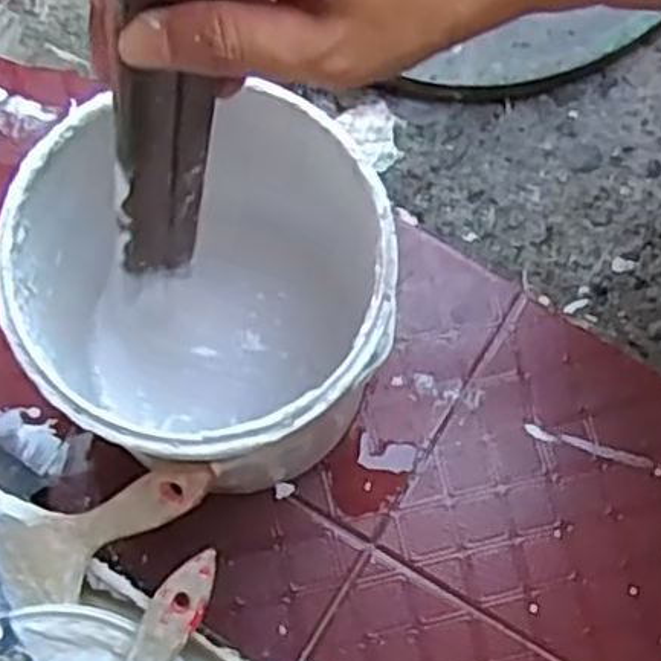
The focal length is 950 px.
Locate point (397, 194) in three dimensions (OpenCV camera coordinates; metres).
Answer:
(0.049, -0.097, 0.700)

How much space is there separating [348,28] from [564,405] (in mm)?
380

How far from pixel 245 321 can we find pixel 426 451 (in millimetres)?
144

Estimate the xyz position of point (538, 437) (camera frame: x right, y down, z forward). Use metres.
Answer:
(0.137, 0.071, 0.612)

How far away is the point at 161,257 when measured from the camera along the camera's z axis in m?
0.493

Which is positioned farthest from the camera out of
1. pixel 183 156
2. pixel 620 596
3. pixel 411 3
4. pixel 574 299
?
pixel 574 299

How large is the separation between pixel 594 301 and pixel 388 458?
19.5cm

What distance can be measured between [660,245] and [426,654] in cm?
34.1

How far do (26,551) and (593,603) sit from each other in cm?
34.4

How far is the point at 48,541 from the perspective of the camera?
19.92 inches

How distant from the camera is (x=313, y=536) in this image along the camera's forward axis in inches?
23.42

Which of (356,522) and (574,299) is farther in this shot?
(574,299)

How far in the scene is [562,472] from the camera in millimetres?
606

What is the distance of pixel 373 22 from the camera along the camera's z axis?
299 millimetres

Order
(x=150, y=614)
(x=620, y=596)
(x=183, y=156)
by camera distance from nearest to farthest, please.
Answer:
(x=183, y=156) < (x=150, y=614) < (x=620, y=596)

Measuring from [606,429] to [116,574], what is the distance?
324mm

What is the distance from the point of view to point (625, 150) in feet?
2.350

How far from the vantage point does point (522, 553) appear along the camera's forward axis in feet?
1.933

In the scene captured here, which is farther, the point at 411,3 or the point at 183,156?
the point at 183,156

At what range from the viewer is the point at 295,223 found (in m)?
0.614

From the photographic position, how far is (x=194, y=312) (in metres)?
0.614

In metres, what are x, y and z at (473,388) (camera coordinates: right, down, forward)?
(0.095, 0.039, 0.622)

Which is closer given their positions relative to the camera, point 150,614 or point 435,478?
point 150,614
